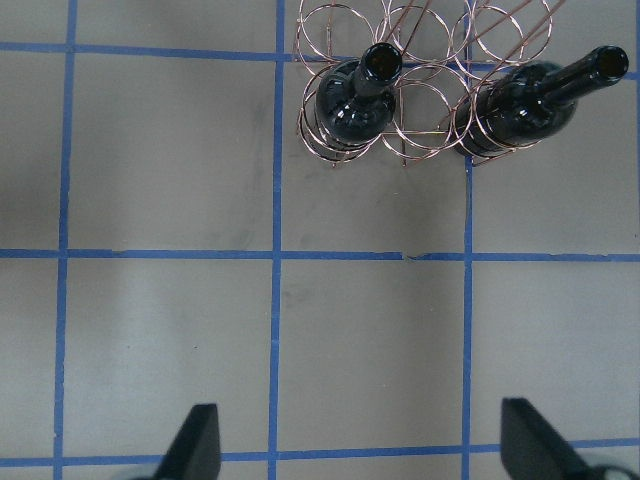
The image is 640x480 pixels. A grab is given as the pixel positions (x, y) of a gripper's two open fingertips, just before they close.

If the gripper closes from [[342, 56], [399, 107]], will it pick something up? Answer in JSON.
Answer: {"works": true}

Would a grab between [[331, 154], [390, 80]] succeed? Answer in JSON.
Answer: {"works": false, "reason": "finger_hits_object"}

